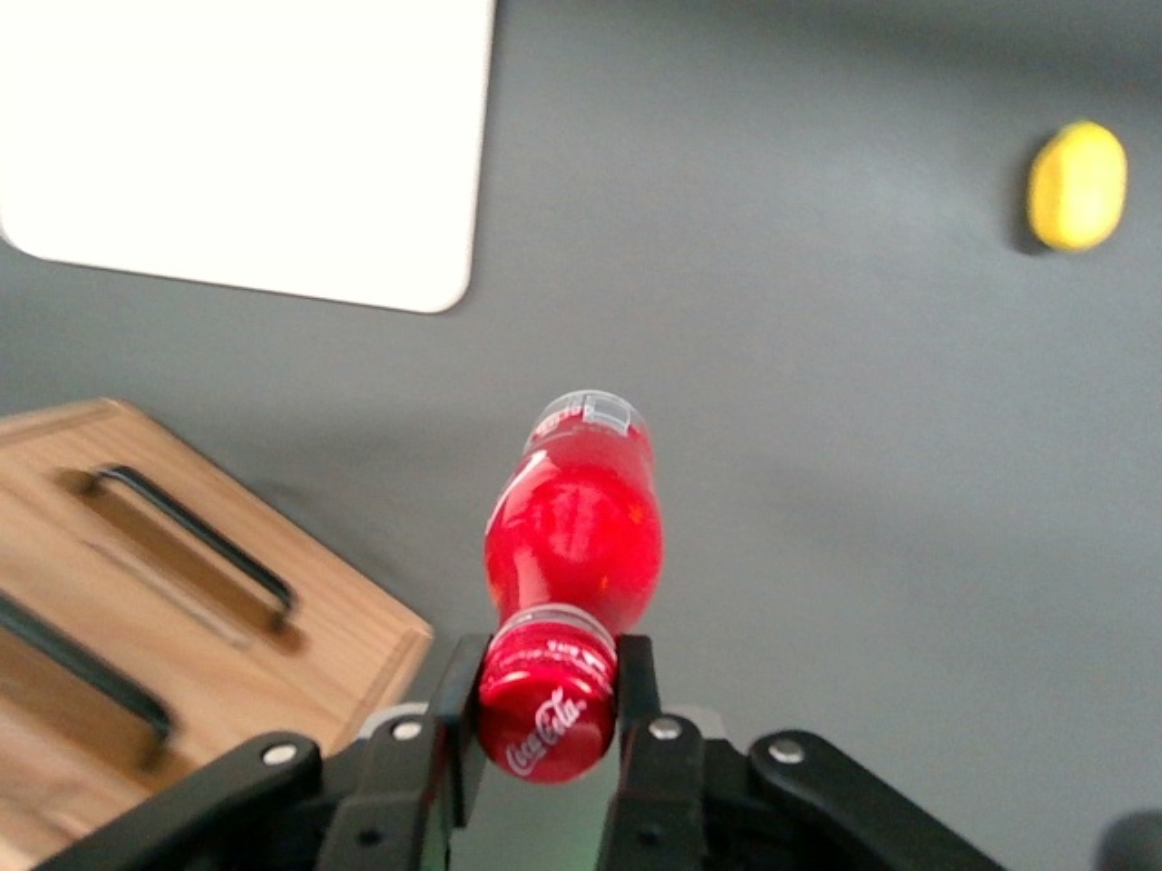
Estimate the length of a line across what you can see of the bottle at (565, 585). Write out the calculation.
Physical size ≈ 4.2 cm
Edges: (488, 582), (652, 590)
Apparent size = √((652 − 488)² + (590 − 582)²) = 164 px
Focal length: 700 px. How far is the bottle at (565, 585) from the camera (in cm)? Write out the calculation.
Depth = focal length × physical size ÷ apparent size = 700 × 4.2 ÷ 164 = 17.9 cm
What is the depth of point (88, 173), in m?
0.543
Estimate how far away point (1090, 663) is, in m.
0.622
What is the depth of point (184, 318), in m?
0.570
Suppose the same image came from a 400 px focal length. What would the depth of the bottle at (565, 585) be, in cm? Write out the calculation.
Depth = focal length × physical size ÷ apparent size = 400 × 4.2 ÷ 164 = 10.2 cm
